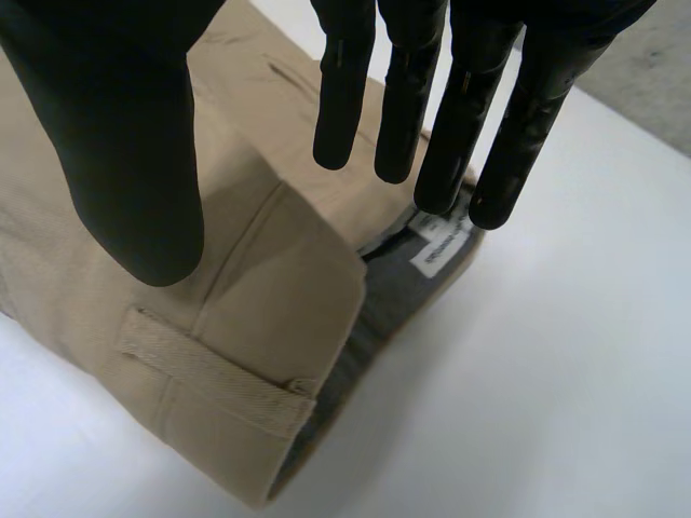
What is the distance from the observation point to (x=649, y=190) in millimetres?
496

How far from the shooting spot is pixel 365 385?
0.319 metres

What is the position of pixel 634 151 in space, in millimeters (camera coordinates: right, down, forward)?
(371, -132, 533)

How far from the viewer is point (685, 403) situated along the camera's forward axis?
1.169 ft

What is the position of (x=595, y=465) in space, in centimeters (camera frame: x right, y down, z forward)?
(19.2, 15.9, 31.8)

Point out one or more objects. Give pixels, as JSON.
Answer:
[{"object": "label", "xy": [436, 243]}]

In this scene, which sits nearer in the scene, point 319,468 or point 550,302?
point 319,468

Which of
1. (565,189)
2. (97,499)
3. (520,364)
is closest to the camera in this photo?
(97,499)

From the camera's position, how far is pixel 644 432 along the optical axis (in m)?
0.337

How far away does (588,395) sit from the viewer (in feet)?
1.134

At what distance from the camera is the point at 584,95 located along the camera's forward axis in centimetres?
58.6

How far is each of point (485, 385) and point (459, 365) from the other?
2.5cm

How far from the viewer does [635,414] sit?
0.343 m

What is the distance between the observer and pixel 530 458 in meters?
0.313

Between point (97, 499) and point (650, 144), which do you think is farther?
point (650, 144)

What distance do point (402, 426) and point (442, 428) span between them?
0.030 meters

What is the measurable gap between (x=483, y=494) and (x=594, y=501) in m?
0.085

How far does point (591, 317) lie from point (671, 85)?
1.226 feet
